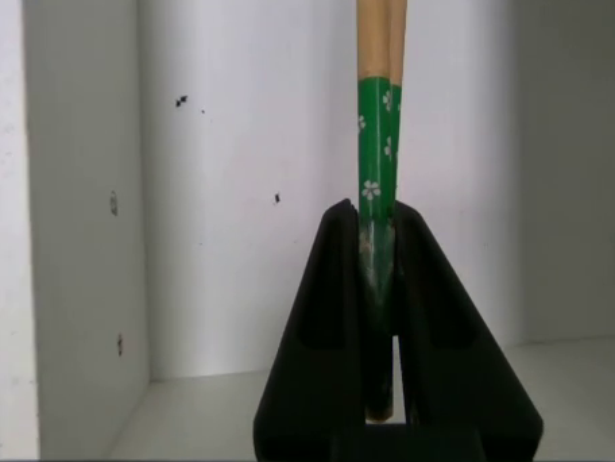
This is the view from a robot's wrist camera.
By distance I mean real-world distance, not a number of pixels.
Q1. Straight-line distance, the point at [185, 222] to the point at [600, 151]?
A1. 28.4 centimeters.

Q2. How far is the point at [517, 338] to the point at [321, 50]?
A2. 22.8 centimeters.

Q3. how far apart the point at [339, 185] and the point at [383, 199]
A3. 16.6 centimeters.

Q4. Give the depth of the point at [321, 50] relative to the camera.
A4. 26.9 centimeters.

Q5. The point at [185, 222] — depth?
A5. 26.2 centimeters.

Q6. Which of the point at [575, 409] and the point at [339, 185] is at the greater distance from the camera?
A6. The point at [339, 185].

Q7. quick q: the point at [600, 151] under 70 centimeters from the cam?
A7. Yes.

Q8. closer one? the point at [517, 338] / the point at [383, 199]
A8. The point at [383, 199].

